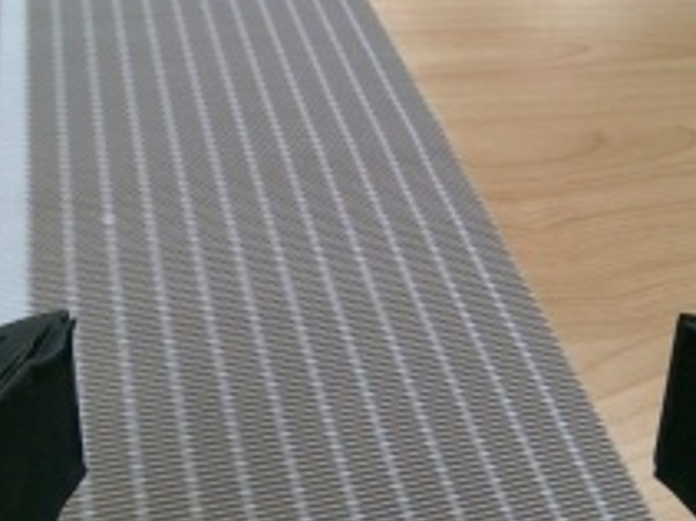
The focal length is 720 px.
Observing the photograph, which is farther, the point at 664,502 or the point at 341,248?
the point at 341,248

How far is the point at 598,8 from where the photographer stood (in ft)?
1.199

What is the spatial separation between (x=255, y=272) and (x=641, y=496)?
12.6 cm

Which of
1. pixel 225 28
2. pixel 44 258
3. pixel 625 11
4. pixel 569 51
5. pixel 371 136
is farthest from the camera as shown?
pixel 625 11

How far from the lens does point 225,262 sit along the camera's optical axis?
8.78 inches

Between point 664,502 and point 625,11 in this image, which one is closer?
point 664,502

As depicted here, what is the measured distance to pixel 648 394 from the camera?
212 mm

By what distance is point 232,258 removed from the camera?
224 mm

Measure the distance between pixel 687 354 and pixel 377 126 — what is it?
0.650 feet

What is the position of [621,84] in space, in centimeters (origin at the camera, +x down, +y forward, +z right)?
(-7.6, 32.2, 11.7)

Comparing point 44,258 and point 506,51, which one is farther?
point 506,51

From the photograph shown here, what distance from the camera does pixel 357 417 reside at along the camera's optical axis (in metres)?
0.193

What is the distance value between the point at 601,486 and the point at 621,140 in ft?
0.512

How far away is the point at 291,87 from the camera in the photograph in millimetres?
288

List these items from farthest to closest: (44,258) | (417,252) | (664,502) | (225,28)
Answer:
(225,28)
(417,252)
(44,258)
(664,502)

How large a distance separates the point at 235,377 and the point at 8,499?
0.403 ft

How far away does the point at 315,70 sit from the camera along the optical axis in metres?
0.298

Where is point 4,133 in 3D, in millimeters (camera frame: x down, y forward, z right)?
(-45, 248, -121)

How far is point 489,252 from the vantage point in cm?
24.2

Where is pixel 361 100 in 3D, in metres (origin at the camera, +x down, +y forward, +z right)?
(-0.063, 0.288, 0.005)

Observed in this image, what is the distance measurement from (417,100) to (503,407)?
140 millimetres

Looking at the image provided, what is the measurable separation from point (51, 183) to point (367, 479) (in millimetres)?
143

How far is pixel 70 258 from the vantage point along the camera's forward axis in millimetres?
215
